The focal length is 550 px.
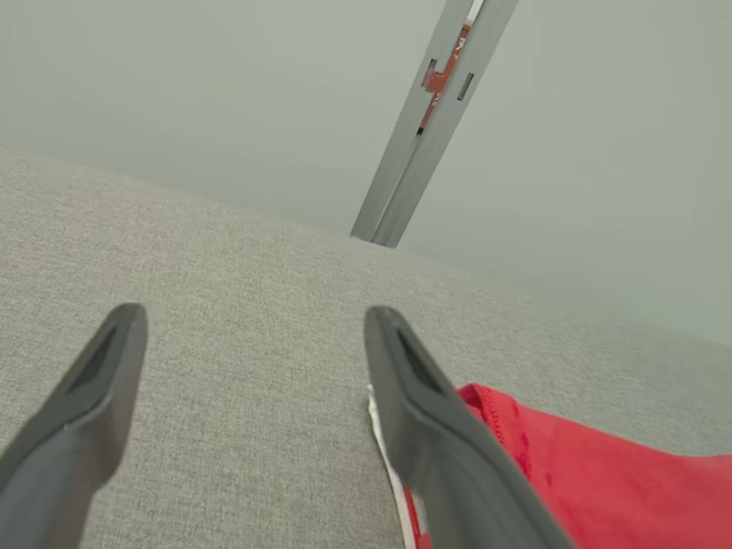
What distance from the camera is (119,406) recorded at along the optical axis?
78 millimetres

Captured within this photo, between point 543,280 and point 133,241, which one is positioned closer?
point 133,241

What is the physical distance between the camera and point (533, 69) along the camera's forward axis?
755 mm

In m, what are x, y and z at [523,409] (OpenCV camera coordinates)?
(0.073, 0.065, 0.280)

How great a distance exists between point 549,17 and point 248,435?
0.673 meters

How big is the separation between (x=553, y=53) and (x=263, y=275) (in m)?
0.556

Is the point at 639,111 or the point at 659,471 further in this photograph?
the point at 639,111

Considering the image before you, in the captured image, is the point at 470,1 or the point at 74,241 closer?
the point at 74,241

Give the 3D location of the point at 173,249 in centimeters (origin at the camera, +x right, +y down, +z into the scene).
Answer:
(-13.0, -1.8, 35.3)

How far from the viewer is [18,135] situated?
677 millimetres

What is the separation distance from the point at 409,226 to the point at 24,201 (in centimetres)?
58.4

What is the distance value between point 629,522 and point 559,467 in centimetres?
3.2

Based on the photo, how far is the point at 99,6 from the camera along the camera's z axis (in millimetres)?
625

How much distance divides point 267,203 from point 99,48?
1.001ft

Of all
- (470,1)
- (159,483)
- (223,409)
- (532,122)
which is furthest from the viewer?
(532,122)

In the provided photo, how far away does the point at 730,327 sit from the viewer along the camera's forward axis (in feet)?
3.303

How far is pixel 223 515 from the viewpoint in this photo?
0.682 ft

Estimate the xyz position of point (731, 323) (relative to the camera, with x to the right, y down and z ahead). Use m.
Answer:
(0.575, 0.081, 1.003)

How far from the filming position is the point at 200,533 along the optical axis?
19.8 cm

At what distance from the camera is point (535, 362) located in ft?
1.333

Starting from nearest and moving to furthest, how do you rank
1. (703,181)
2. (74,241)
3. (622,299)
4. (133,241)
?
(74,241), (133,241), (703,181), (622,299)

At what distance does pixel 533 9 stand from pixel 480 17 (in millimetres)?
62

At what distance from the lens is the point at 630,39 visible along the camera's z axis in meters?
0.755
